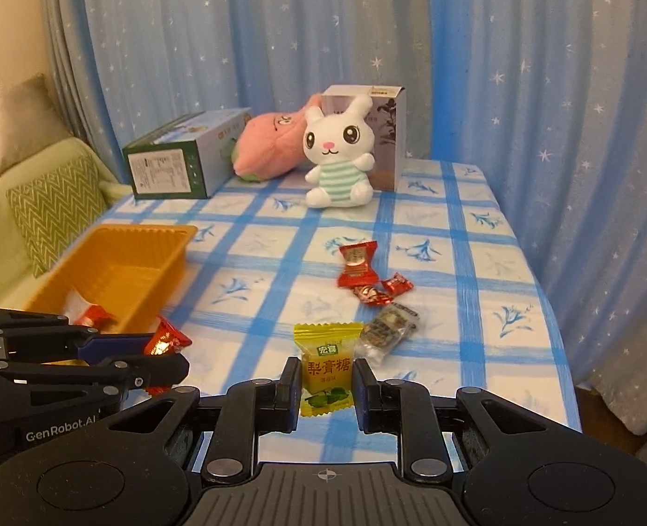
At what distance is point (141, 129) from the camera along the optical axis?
3.968 feet

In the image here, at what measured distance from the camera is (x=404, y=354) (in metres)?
0.354

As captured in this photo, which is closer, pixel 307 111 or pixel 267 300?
pixel 267 300

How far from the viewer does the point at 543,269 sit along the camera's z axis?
2.507ft

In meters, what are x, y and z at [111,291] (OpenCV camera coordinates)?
(-0.329, 0.040, 0.468)

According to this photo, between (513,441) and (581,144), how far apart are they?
768mm

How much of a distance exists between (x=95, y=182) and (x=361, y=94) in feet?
3.946

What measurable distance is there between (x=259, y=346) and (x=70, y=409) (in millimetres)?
282

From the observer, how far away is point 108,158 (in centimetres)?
134.4

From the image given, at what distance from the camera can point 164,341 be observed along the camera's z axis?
190mm

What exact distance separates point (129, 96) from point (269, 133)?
92.6 centimetres

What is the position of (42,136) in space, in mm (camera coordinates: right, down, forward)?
(-1225, -577, 1081)

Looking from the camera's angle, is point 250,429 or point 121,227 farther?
point 121,227

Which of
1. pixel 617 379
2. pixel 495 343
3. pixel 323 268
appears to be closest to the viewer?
pixel 495 343

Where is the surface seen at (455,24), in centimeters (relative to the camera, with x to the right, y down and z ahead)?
(28.6, -52.9, 59.6)

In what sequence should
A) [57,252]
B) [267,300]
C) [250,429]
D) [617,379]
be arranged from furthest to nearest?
1. [57,252]
2. [617,379]
3. [267,300]
4. [250,429]

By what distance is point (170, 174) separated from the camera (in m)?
0.651

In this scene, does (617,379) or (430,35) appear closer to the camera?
(430,35)

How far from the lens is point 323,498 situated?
0.048 meters

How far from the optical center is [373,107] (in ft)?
1.802

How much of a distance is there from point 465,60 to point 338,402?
77.8 cm

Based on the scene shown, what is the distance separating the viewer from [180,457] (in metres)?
0.065

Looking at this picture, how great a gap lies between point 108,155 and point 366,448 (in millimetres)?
1622
